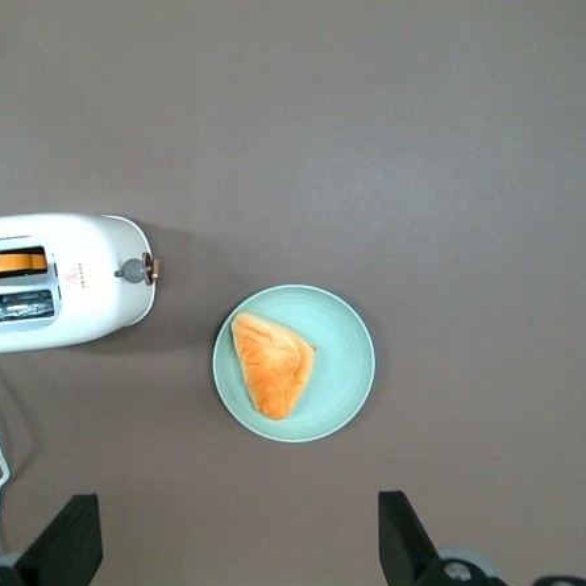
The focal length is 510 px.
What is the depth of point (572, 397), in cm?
65.0
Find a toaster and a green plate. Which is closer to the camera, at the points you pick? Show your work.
Toaster: at (46, 279), depth ≈ 48.2 cm
Green plate: at (320, 316), depth ≈ 63.4 cm
Compare the depths: 48.2 < 63.4
Closer to the camera: toaster
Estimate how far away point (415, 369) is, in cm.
64.8
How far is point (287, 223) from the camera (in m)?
0.626
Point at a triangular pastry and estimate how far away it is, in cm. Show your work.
Position in the image: (277, 361)
Edges: (235, 351), (305, 386)
Apparent size = √((305 − 235)² + (386 − 351)²) = 78 px
Physical size ≈ 9.7 cm
Distance = focal length × physical size / apparent size = 510 × 9.7 / 78 = 63.4 cm
